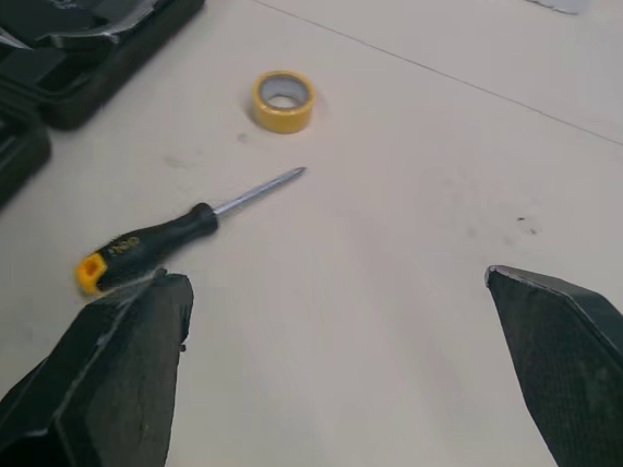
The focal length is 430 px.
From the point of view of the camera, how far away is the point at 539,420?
3.14 inches

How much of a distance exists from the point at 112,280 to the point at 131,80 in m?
0.17

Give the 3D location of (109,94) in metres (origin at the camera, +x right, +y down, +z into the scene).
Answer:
(-0.145, -0.100, 0.307)

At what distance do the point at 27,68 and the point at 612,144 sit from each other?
0.44 m

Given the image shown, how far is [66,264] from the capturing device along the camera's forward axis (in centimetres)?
25.1

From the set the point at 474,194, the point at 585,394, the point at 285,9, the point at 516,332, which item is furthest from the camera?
the point at 285,9

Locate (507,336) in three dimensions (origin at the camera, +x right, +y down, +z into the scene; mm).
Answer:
(43, 22, 93)

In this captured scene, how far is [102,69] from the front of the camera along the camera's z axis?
0.29m

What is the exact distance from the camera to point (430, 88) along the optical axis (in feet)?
1.17

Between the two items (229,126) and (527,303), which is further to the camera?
(229,126)

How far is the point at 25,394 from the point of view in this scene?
5.6cm

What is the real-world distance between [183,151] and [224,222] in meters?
0.07

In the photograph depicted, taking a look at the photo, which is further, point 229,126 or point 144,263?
point 229,126

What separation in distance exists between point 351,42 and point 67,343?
37.0 cm

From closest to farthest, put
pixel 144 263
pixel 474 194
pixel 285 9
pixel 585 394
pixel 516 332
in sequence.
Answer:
1. pixel 585 394
2. pixel 516 332
3. pixel 144 263
4. pixel 474 194
5. pixel 285 9

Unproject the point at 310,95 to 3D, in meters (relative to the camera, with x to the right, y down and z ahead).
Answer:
(-0.001, -0.101, 0.312)

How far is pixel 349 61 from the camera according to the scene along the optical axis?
0.36 meters

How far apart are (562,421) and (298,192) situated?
0.23 metres

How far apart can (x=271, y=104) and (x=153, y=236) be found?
0.453ft

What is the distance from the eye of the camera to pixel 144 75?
0.33m

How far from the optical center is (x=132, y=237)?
24.0 cm

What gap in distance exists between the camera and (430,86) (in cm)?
35.8

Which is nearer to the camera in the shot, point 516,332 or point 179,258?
point 516,332
